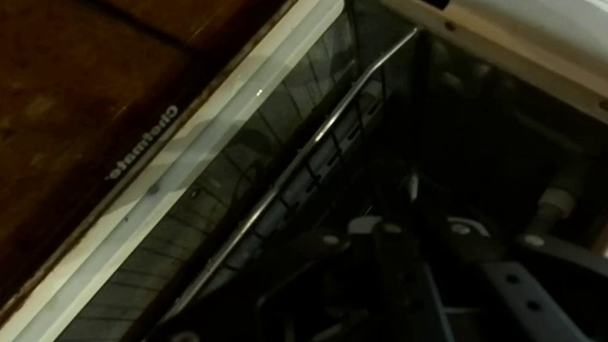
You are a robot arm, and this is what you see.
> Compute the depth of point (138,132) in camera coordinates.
8.5 in.
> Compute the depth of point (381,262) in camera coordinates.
4.0 in.
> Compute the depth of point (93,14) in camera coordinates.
6.4 in.
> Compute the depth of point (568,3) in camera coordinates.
7.1 in.
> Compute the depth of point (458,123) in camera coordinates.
10.8 in.
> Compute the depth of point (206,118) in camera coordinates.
7.9 in.
